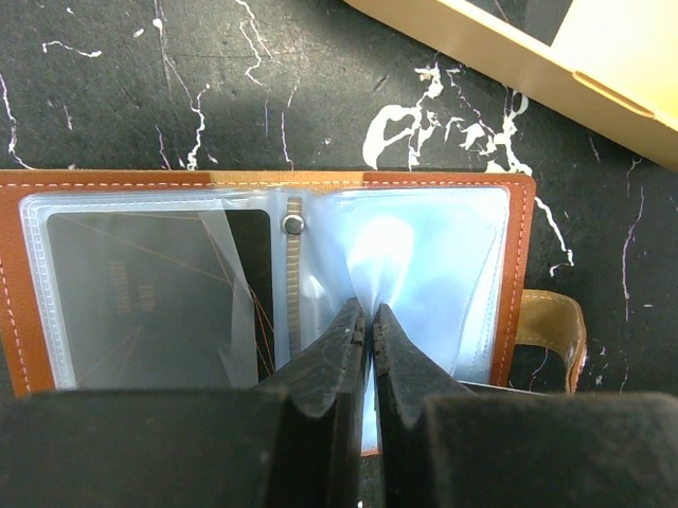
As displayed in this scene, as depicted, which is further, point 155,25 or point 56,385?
point 56,385

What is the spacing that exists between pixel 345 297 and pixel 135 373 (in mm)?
70

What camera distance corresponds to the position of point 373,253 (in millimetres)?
138

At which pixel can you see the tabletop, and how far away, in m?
(198, 85), 0.127 m

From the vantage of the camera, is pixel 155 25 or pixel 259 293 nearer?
pixel 155 25

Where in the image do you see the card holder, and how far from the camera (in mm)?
(251, 178), 136 mm

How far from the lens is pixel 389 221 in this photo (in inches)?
5.45

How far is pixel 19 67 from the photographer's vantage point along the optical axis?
12.0 centimetres

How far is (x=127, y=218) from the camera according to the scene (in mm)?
135

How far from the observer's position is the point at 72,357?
14.2cm

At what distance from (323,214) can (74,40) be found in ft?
0.25

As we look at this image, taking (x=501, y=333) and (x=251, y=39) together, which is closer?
(x=251, y=39)

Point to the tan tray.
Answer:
(611, 74)

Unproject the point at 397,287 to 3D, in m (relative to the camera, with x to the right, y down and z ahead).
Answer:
(0.019, 0.010, 0.142)

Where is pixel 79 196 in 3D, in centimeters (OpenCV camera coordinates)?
(-7.1, -1.6, 13.2)

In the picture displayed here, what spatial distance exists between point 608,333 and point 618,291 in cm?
1.8

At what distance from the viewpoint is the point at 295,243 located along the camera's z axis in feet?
0.46

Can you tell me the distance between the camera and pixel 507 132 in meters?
0.14

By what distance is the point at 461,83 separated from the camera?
5.42 inches

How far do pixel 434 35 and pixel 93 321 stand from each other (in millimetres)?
125
